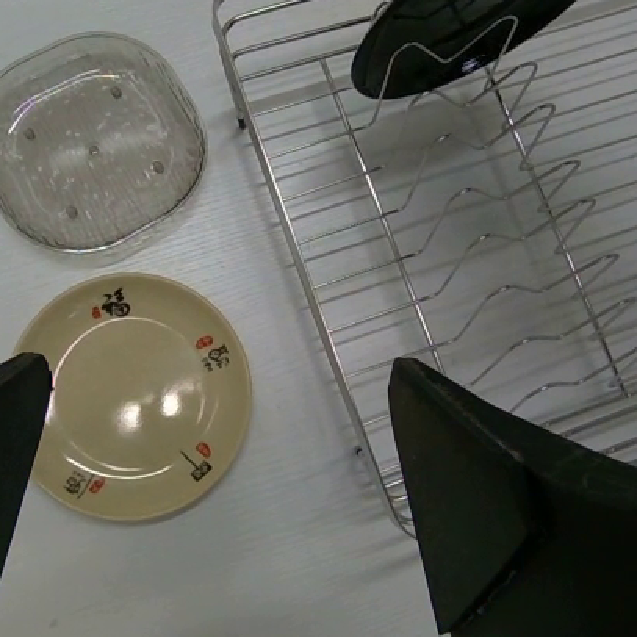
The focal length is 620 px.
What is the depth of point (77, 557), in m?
0.376
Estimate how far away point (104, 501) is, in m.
0.375
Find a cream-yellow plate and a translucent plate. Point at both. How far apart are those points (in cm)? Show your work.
Cream-yellow plate: at (149, 412), depth ~ 38.9 cm
Translucent plate: at (86, 132), depth ~ 41.8 cm
Difference across the image ~ 19.1 cm
Depth difference = 41.8 - 38.9 = 2.9 cm
Total distance = sqrt(difference across the image**2 + depth difference**2) = sqrt(19.1**2 + 2.9**2) = 19.3 cm
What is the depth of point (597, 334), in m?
0.420
